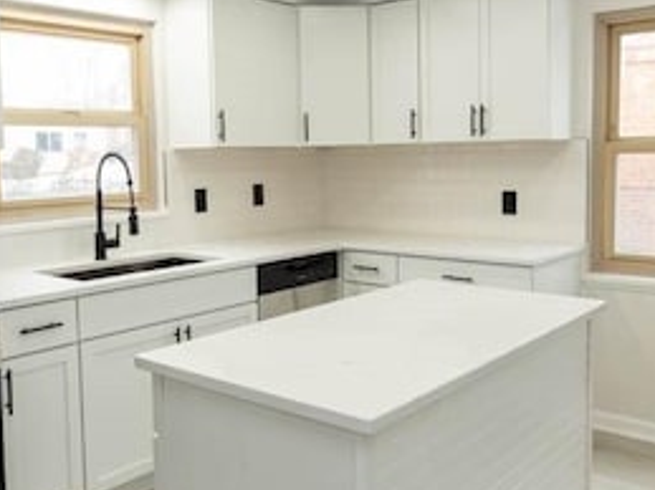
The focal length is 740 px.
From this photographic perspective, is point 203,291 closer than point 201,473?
No

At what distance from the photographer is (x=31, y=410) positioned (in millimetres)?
2615

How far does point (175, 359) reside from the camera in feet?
5.64

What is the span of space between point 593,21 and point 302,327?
2.48 metres

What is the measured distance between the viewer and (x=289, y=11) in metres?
4.02

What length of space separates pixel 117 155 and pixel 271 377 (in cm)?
216

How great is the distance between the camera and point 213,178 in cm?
404

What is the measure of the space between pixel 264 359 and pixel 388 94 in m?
2.55

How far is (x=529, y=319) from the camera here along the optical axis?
83.6 inches

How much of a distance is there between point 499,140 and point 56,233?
2156 millimetres

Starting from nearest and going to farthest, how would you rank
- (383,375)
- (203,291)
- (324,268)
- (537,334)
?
(383,375), (537,334), (203,291), (324,268)

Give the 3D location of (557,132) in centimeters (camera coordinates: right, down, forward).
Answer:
(111, -55, 354)

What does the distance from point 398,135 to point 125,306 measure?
1808 millimetres

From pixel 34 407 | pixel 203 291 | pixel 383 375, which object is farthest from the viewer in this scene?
pixel 203 291

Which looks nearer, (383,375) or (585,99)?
(383,375)

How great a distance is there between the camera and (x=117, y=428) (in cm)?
290

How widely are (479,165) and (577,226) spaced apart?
2.08ft

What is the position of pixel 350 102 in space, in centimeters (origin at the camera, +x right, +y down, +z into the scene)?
(12, -80, 408)

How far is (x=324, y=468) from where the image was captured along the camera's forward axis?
1.47m

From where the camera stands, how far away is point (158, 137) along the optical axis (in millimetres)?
3791

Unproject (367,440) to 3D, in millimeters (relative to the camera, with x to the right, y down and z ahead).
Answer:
(76, 371, 1420)

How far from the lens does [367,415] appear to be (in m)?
1.38

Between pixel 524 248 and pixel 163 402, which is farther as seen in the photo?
pixel 524 248
